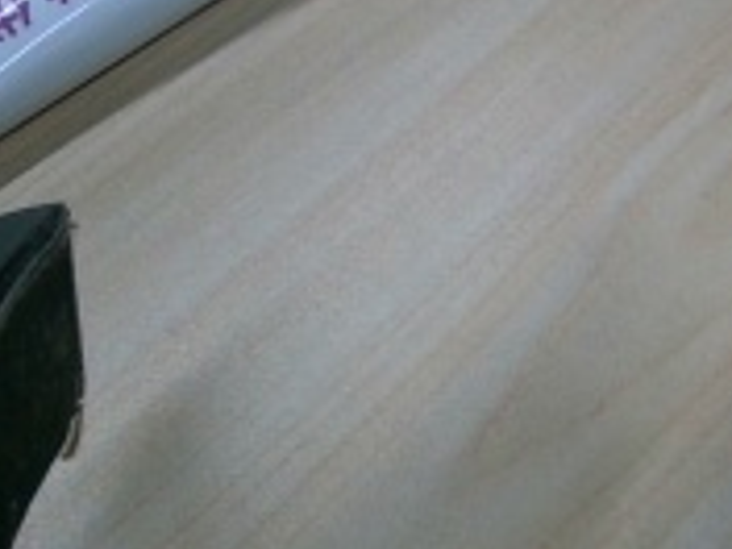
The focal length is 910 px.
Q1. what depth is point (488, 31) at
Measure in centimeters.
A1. 15.0 centimeters.

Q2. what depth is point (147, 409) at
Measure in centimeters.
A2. 12.2 centimeters.

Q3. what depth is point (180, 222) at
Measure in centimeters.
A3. 13.4 centimeters.

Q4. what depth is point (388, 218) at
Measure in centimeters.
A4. 13.5 centimeters.

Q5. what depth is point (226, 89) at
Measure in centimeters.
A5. 14.4 centimeters.

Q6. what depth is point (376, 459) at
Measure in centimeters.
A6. 12.1 centimeters.

